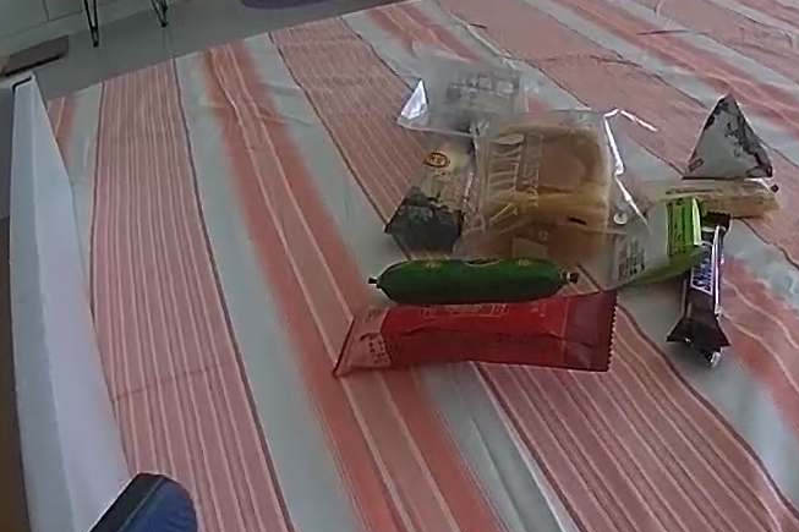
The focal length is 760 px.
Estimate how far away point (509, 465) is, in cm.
30.8
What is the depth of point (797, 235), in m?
0.428
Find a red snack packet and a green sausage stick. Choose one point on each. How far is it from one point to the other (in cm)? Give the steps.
Red snack packet: at (563, 330), depth ≈ 32.4 cm
Green sausage stick: at (434, 280), depth ≈ 38.0 cm
Offset in the image plane ≈ 6.4 cm
Depth offset = 38.0 - 32.4 = 5.6 cm
Total distance = √(offset in the image plane² + depth offset²) = √(6.4² + 5.6²) = 8.5 cm
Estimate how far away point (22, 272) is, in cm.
26.6
